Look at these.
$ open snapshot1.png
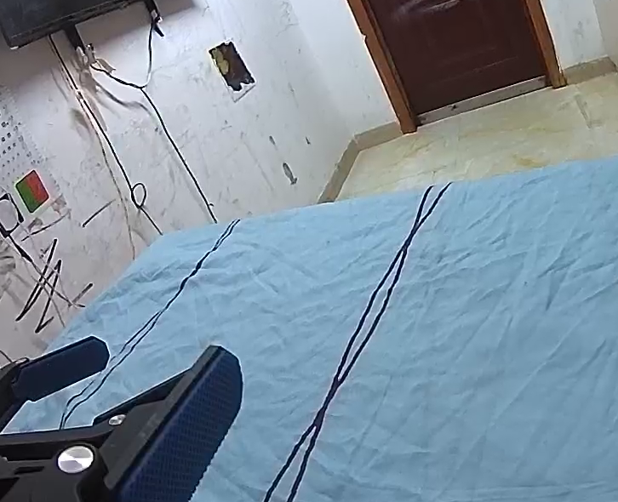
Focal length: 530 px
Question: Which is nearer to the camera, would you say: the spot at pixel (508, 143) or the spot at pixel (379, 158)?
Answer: The spot at pixel (508, 143).

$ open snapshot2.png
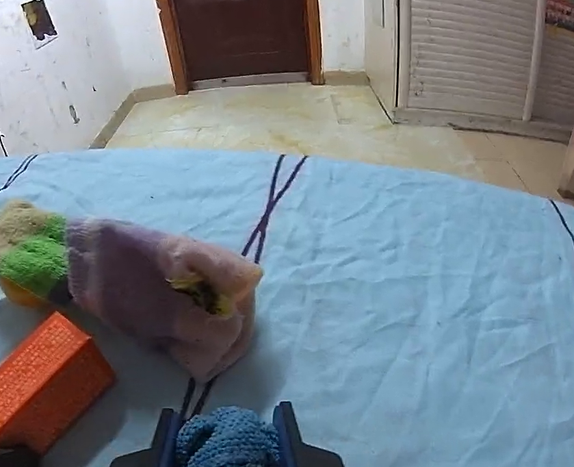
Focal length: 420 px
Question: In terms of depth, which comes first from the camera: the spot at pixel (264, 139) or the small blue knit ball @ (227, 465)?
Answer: The small blue knit ball @ (227, 465).

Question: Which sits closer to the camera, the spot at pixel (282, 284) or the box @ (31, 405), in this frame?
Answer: The box @ (31, 405).

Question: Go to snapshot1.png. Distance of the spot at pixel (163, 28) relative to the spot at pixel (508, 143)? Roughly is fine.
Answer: 5 feet.

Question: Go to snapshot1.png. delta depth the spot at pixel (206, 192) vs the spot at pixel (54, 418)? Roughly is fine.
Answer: 4 feet.

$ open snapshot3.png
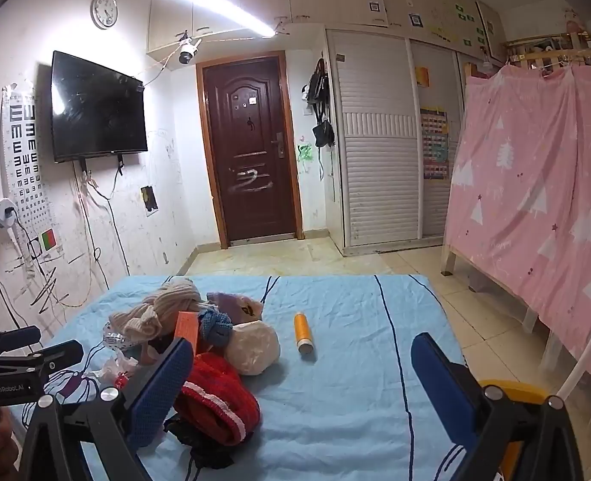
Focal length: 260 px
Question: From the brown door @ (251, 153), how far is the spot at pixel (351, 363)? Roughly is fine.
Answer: 8 feet.

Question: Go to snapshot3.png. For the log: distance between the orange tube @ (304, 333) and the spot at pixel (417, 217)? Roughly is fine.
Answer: 7 feet.

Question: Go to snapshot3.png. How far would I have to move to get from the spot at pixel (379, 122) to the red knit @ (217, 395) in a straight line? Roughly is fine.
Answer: 7 feet.

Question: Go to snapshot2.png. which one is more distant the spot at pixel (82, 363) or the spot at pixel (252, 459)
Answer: The spot at pixel (82, 363).

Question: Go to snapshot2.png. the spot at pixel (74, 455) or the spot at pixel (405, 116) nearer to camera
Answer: The spot at pixel (74, 455).

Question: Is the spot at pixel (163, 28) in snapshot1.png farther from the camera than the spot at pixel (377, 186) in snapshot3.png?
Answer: Nope.

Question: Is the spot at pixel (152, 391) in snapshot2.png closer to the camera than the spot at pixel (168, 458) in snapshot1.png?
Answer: Nope.

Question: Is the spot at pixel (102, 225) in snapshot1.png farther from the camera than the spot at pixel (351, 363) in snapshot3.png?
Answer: Yep.

